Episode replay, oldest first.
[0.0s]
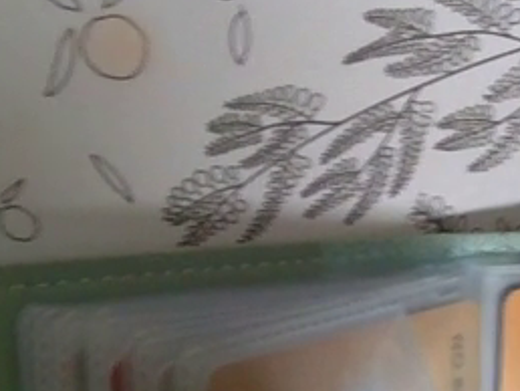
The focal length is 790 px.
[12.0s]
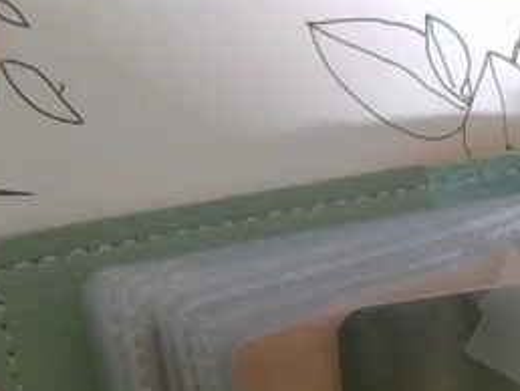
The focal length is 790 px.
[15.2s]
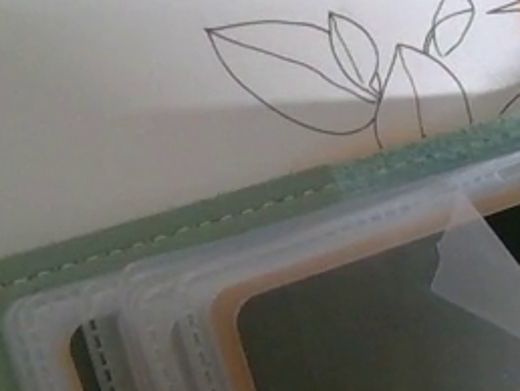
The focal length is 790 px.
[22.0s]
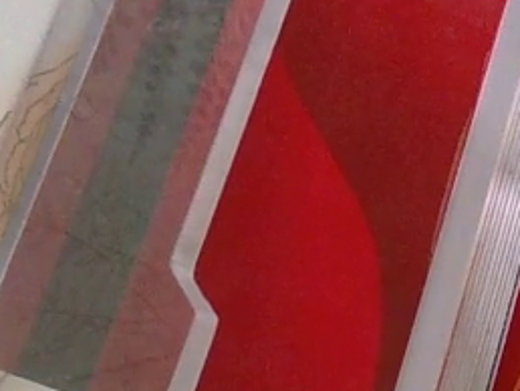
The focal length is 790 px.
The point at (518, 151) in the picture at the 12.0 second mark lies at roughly 11.4 cm from the camera.
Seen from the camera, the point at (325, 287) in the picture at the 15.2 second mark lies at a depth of 8.5 cm.
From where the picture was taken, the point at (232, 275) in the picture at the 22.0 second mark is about 9.5 cm away.
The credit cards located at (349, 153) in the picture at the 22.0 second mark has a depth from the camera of 9.4 cm.
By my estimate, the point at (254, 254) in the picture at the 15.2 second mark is 8.5 cm from the camera.
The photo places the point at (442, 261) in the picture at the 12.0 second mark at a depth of 8.7 cm.
